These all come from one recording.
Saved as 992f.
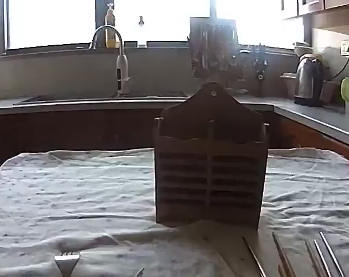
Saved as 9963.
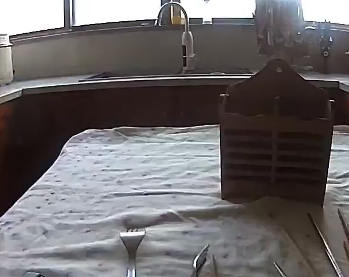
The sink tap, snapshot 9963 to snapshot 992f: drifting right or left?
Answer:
Left
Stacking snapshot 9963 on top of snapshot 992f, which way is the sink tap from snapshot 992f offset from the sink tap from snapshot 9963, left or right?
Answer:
Left
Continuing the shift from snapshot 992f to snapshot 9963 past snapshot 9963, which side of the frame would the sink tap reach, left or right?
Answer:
Right
